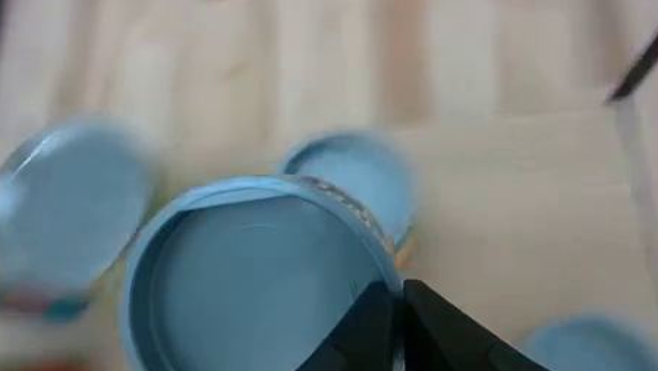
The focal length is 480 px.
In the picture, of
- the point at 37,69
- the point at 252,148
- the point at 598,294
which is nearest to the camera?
the point at 598,294

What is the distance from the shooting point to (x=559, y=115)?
25.5 cm

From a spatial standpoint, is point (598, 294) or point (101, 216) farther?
point (598, 294)

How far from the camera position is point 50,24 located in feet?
1.34

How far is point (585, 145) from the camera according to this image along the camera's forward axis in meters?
0.25

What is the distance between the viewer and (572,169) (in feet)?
0.80

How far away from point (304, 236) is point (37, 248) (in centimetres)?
12.3

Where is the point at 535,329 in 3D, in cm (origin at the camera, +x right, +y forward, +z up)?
(10.1, 22.2, -7.0)

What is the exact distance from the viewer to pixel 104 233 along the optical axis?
17.7 cm

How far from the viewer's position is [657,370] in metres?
0.18

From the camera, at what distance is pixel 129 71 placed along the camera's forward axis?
378 mm

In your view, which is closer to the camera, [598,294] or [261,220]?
[261,220]

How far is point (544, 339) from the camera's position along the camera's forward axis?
19.2 centimetres

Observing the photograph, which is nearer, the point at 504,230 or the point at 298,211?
the point at 298,211

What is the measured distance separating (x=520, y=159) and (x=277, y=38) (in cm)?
20.1

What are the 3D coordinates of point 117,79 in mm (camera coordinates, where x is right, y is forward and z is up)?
(-162, 377, 80)

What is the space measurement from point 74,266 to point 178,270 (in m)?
0.08

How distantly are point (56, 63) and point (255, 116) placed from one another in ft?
0.59

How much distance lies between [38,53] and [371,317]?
0.42 m

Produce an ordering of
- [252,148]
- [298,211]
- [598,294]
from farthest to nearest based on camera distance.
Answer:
[252,148], [598,294], [298,211]

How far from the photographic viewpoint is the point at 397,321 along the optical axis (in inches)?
3.46

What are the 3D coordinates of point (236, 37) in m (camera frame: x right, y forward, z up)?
(-0.069, 0.368, 0.110)

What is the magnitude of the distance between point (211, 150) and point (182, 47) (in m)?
0.09
